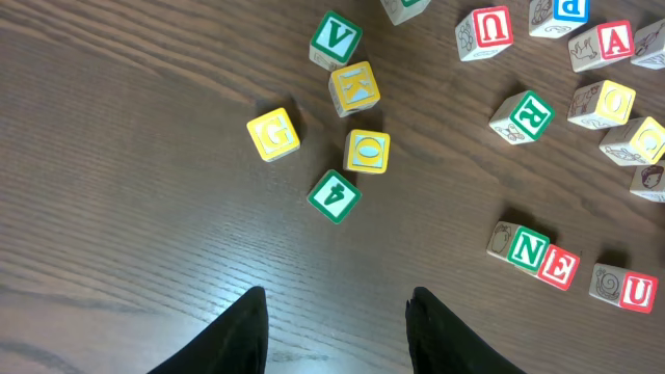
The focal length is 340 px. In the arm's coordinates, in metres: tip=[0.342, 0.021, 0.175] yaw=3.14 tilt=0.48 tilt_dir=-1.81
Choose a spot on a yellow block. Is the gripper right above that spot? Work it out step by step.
Yellow block: at (273, 134)
Going straight down, the gripper lands at: (306, 230)
Gap right in the picture ~ -0.026 m
Gap up in the picture ~ 0.073 m
Picture right, in the arm's axes = (cos(yaw), sin(yaw)) = (cos(3.14), sin(3.14)) = (-1.000, 0.002)
Picture up, in the arm's axes = (-sin(yaw), cos(yaw)) = (-0.002, -1.000)
Move = gap right * picture right + gap up * picture up = -0.026 * (-1.000, 0.002) + 0.073 * (-0.002, -1.000) = (0.026, -0.073) m
New position = tip + move = (0.342, 0.021) + (0.026, -0.073) = (0.368, -0.052) m
Distance to move = sqrt(0.026**2 + (-0.073)**2) = 0.077 m
Lined up (within 0.02 m)? 0.077 >= 0.02, so no
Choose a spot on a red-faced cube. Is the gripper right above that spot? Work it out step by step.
Red-faced cube: at (640, 285)
Going straight down, the gripper lands at: (306, 230)
Gap right in the picture ~ 0.273 m
Gap up in the picture ~ -0.044 m
Picture right, in the arm's axes = (cos(yaw), sin(yaw)) = (cos(3.14), sin(3.14)) = (-1.000, 0.002)
Picture up, in the arm's axes = (-sin(yaw), cos(yaw)) = (-0.002, -1.000)
Move = gap right * picture right + gap up * picture up = 0.273 * (-1.000, 0.002) + (-0.044) * (-0.002, -1.000) = (-0.273, 0.045) m
New position = tip + move = (0.342, 0.021) + (-0.273, 0.045) = (0.069, 0.066) m
Distance to move = sqrt((-0.273)**2 + 0.045**2) = 0.277 m
Lined up (within 0.02 m)? 0.277 >= 0.02, so no
